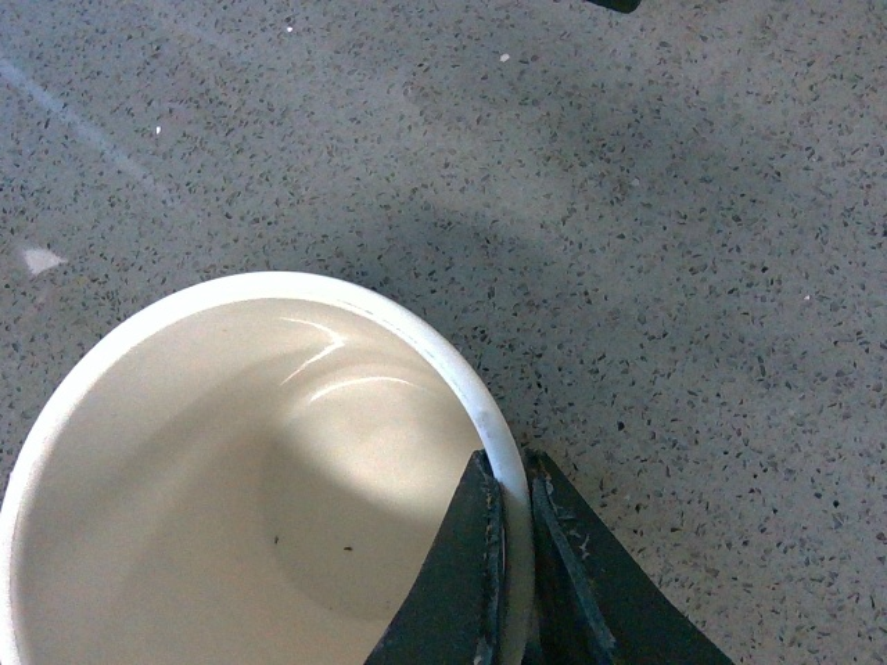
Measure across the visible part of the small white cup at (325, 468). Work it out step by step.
Physical size: about 9.0 cm
Endpoints: (15, 468), (521, 468)
Size in the image = 521 - 15 = 506 px
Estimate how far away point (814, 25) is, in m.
0.214
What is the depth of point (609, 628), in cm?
6.2
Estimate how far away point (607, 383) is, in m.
0.187
